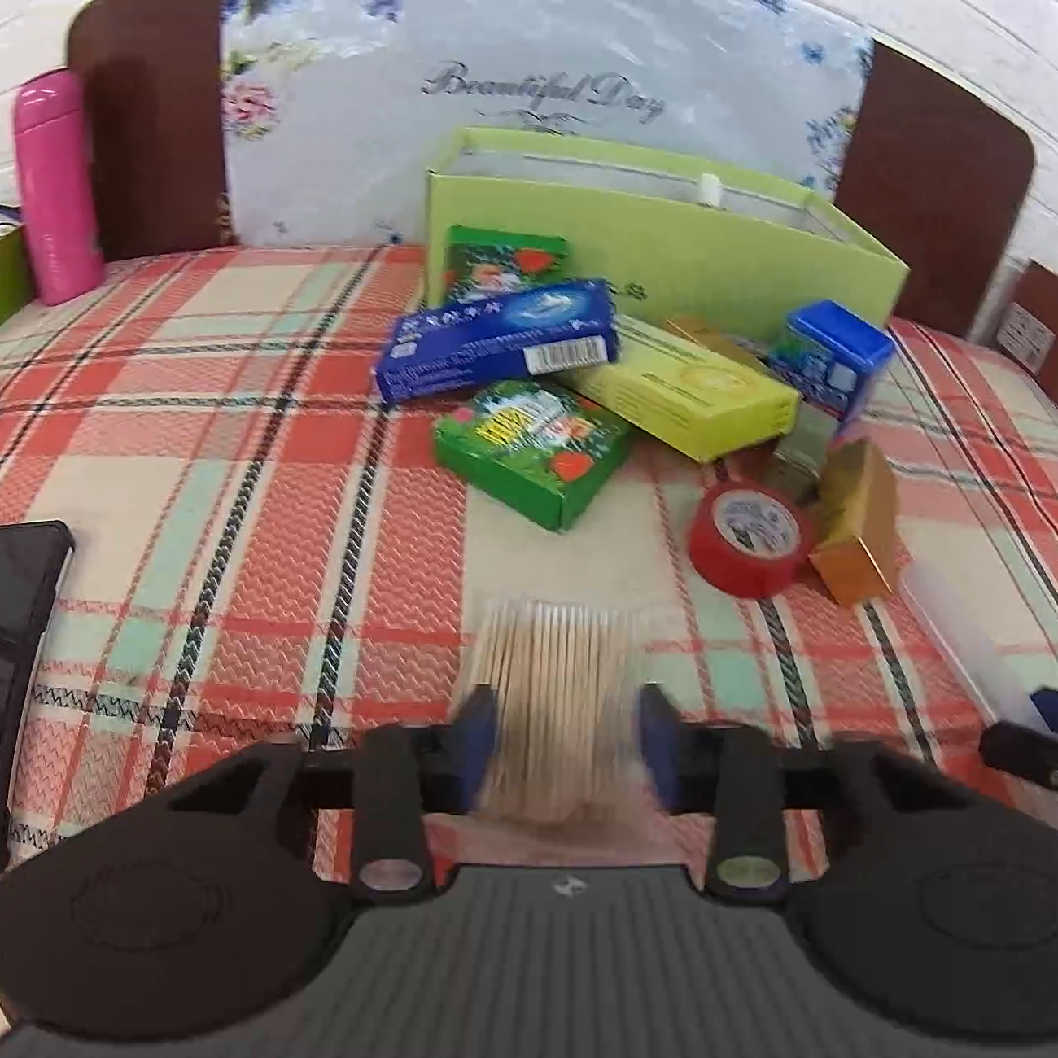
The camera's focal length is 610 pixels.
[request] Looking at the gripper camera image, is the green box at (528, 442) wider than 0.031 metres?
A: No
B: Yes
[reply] B
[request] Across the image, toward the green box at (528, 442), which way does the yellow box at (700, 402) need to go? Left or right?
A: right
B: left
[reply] B
